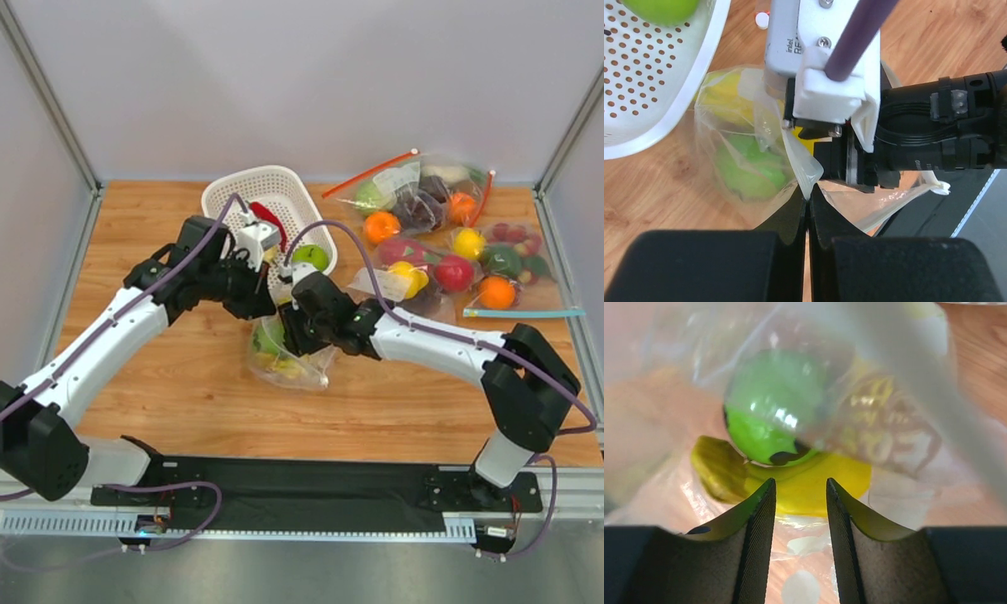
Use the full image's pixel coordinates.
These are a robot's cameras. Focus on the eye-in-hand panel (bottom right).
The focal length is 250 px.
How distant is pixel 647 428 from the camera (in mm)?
263

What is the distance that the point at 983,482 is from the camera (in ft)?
0.648

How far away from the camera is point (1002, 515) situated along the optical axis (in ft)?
0.651

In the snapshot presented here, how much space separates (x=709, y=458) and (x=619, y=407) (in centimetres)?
16.8

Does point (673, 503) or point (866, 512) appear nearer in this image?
point (866, 512)

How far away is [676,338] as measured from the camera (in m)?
0.238

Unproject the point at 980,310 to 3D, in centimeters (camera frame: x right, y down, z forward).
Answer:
(12.8, -10.4, 17.9)

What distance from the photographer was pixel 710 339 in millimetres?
230

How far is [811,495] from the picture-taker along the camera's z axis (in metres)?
0.175

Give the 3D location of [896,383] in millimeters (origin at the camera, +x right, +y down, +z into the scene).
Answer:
(72, -55, 195)

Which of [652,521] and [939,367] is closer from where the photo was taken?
[939,367]

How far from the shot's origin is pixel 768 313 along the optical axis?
8.43 inches

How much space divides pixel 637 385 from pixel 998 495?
355mm

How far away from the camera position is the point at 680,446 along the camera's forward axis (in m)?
0.257

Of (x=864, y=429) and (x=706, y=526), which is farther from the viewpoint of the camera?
(x=864, y=429)

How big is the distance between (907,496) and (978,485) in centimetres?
5.5
